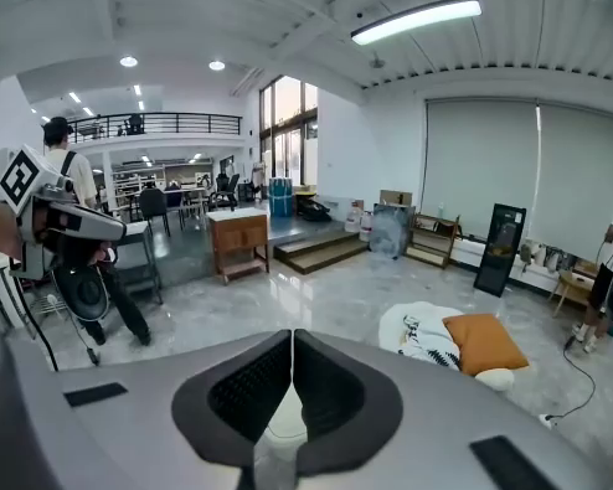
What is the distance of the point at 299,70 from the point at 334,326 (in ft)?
10.595

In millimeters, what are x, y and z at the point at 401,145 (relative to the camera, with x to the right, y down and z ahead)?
(1623, -1672, 2820)

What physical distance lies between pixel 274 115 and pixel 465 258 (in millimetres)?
6487

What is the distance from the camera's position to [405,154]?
9.246 ft

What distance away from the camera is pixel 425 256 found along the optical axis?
2.662m

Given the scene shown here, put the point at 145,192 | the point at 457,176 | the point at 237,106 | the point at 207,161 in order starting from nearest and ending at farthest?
the point at 145,192, the point at 457,176, the point at 237,106, the point at 207,161

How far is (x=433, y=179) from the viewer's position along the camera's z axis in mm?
2687

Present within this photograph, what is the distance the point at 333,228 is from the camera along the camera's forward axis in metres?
3.460

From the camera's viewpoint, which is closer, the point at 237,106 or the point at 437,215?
the point at 437,215

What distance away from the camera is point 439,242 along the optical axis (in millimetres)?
2620

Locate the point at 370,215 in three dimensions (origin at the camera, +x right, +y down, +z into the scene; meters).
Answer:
(1.102, -0.511, 3.161)

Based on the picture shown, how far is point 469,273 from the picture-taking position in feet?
7.569

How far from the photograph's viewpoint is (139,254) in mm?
1838

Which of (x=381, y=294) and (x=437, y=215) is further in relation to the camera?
(x=437, y=215)

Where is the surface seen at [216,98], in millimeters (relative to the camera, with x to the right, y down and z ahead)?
(-3434, -5733, 5778)

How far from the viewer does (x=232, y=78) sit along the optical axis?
562.2 centimetres

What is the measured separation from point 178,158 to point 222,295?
27.259ft

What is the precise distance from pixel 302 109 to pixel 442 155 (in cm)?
390.0

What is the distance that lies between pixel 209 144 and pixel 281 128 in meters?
3.168

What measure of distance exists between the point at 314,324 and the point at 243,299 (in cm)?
75.6

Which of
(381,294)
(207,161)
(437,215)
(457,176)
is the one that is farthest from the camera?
(207,161)

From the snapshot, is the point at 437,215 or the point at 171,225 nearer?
the point at 437,215

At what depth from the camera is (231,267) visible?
2.161m
